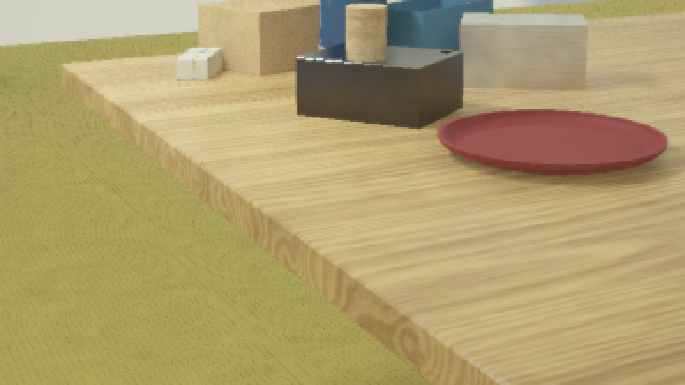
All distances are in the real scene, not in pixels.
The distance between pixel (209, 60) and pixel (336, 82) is 241 mm.
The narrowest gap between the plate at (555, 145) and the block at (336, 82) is 36 mm.
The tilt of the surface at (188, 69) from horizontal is 90 deg.
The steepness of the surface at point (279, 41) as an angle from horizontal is 90 deg.
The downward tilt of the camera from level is 17 deg.
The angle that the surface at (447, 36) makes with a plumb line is 0 deg.
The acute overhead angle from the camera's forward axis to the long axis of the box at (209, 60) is 7 deg.
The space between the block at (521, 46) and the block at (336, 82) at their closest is 87 mm.
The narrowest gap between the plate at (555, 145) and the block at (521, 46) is 159 mm.
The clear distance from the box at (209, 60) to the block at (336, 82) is 170 mm.
